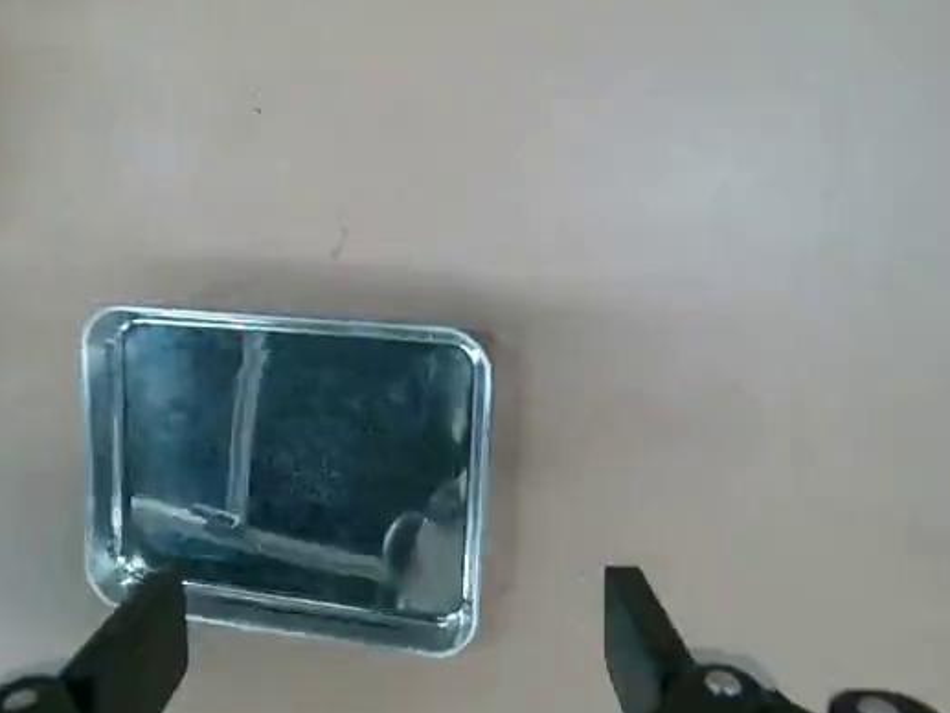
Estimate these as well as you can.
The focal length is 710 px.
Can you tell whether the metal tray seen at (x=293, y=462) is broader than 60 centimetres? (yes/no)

no

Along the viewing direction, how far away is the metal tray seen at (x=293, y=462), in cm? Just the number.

45.9

